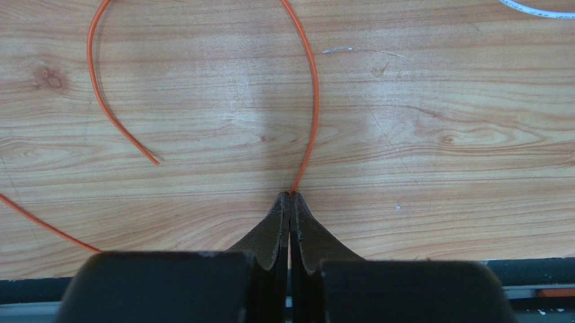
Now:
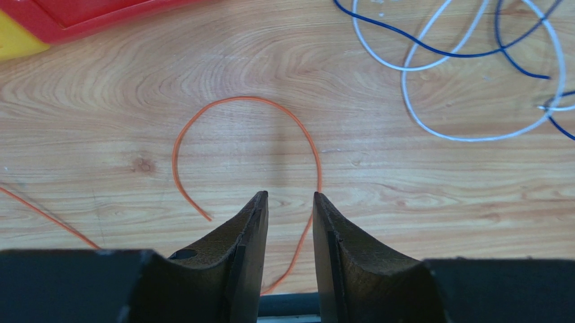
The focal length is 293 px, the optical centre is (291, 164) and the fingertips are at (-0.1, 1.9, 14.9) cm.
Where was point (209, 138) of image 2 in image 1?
[143, 31]
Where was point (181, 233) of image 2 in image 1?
[121, 183]
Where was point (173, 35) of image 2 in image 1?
out of view
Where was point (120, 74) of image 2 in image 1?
out of view
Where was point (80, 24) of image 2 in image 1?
out of view
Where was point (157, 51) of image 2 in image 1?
out of view
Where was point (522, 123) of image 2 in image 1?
out of view
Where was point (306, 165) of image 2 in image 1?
[298, 76]
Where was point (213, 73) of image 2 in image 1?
out of view
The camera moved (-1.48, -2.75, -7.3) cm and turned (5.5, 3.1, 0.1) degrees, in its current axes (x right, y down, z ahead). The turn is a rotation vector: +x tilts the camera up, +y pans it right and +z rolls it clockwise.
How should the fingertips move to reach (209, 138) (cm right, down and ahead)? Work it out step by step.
Same point in image 1: (143, 31)
Lens distortion: small
Without the rotation = (143, 31) rotated by (-5.5, -3.1, -0.1) degrees = (128, 61)
Disparity in x = 128 - 209 = -81 px
Pixels from centre = 128 - 291 = -163 px
Depth = (focal length * move right - pixels from centre * move ahead) / disparity = (293 * (-1.48) - (-163) * (-7.3)) / (-81) = (-433.64 - 1189.9) / (-81) = -1623.54 / (-81) = 20.0 cm
Right of the camera = (x - centre x) * depth / focal length = (209 - 291) * 20.0 / 293 = -5.6 cm
Down from the camera = (y - centre y) * depth / focal length = (138 - 164) * 20.0 / 293 = -1.8 cm
Offset = (right, down, depth) - fingertips = (-5.6, -1.8, 20.0) - (-0.1, 1.9, 14.9) = (-5.5, -3.7, 5.1) cm
If I closed now, would that point be between the fingertips? no
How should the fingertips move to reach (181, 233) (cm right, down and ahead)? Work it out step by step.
Same point in image 1: (121, 183)
Lens distortion: small
Without the rotation = (121, 183) rotated by (-5.5, -3.1, -0.1) degrees = (97, 213)
Disparity in x = 97 - 181 = -84 px
Pixels from centre = 97 - 291 = -194 px
Depth = (focal length * move right - pixels from centre * move ahead) / disparity = (293 * (-1.48) - (-194) * (-7.3)) / (-84) = (-433.64 - 1416.2) / (-84) = -1849.84 / (-84) = 22.0 cm
Right of the camera = (x - centre x) * depth / focal length = (181 - 291) * 22.0 / 293 = -8.3 cm
Down from the camera = (y - centre y) * depth / focal length = (233 - 164) * 22.0 / 293 = 5.2 cm
Offset = (right, down, depth) - fingertips = (-8.3, 5.2, 22.0) - (-0.1, 1.9, 14.9) = (-8.2, 3.3, 7.1) cm
If I closed now, would that point be between the fingertips? no
